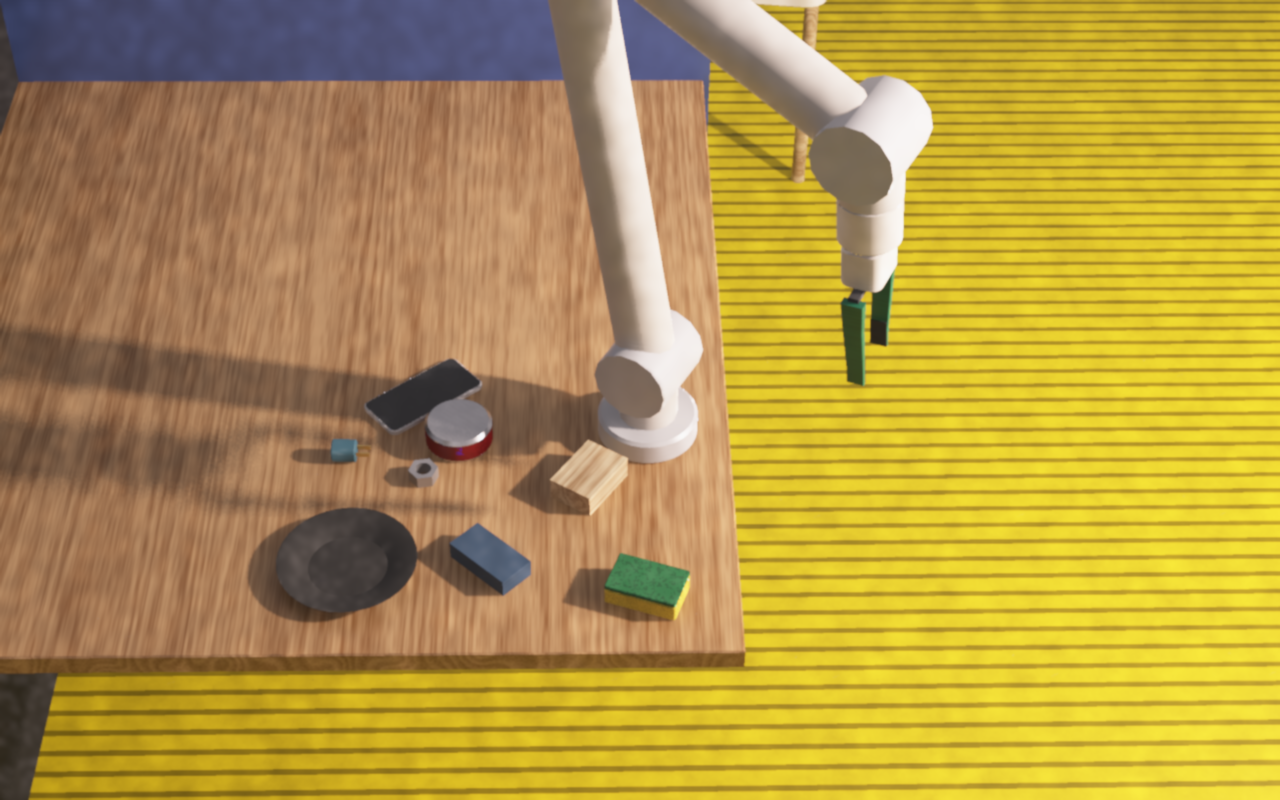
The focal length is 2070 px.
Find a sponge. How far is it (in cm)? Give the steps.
Position in the image: (647, 586)
Opposite edges: (609, 576), (684, 596)
Span in pixels = √((684 − 609)² + (596 − 576)²) = 78 px
Actual span ≈ 9.2 cm
Depth = focal length × actual span ÷ span in pixels = 2070 × 9.2 ÷ 78 = 244.2 cm
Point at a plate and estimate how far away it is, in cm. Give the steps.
Position in the image: (346, 559)
Opposite edges: (276, 559), (416, 559)
Span in pixels = 416 − 276 = 140 px
Actual span ≈ 16.5 cm
Depth = focal length × actual span ÷ span in pixels = 2070 × 16.5 ÷ 140 = 244.0 cm
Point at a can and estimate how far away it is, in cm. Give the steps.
Position in the image: (458, 430)
Opposite edges: (425, 430), (492, 430)
Span in pixels = 492 − 425 = 67 px
Actual span ≈ 8.3 cm
Depth = focal length × actual span ÷ span in pixels = 2070 × 8.3 ÷ 67 = 256.4 cm
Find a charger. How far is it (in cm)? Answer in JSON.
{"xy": [347, 450], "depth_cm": 256.7}
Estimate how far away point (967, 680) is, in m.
3.396
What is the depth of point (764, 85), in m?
2.145
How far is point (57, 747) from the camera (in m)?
3.275
